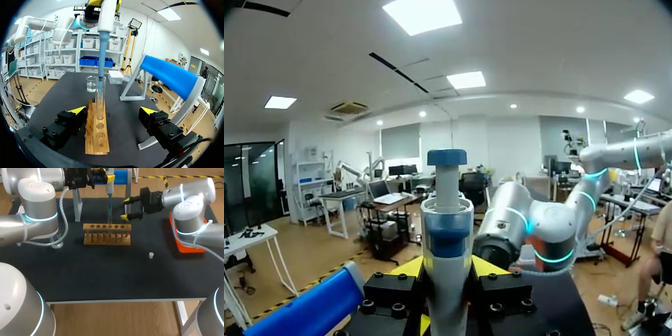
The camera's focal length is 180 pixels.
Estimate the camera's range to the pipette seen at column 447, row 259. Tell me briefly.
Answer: 0.08 m.
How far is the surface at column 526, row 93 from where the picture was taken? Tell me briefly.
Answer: 3.29 m, roughly.
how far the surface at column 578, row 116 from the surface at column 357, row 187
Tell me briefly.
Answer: About 6.10 m.
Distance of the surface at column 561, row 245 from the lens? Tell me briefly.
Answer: About 0.28 m.
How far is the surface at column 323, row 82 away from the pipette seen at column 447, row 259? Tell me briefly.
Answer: Straight line: 3.17 m.
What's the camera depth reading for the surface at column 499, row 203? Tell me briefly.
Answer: Its depth is about 0.38 m.
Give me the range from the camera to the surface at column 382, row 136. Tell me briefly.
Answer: Somewhere near 6.26 m.
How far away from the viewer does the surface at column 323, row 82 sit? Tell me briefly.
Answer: That's 2.12 m.
